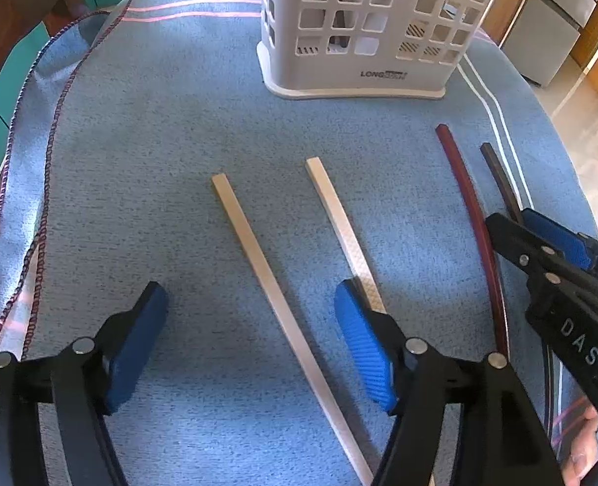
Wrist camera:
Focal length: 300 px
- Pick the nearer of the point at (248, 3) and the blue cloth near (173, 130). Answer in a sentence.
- Of the point at (248, 3) and the blue cloth near (173, 130), the one in front from the camera's view is the blue cloth near (173, 130).
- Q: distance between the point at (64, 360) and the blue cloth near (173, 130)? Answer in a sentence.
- A straight line from the point at (64, 360) to the blue cloth near (173, 130) would be 12.3 cm long.
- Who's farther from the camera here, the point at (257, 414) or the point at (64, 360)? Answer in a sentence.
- Out of the point at (257, 414) and the point at (64, 360), the one further from the camera is the point at (257, 414).
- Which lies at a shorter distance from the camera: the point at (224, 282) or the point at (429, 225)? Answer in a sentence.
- Comparing the point at (224, 282) with the point at (429, 225), the nearer to the camera is the point at (224, 282).
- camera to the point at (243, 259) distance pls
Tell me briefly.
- The depth of the point at (243, 259) is 12.5 cm.
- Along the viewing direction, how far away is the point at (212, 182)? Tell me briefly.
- The point at (212, 182) is at a depth of 13.4 cm.
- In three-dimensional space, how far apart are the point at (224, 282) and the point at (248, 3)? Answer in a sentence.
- The straight-line distance between the point at (224, 282) and the point at (248, 3) is 21.3 cm.
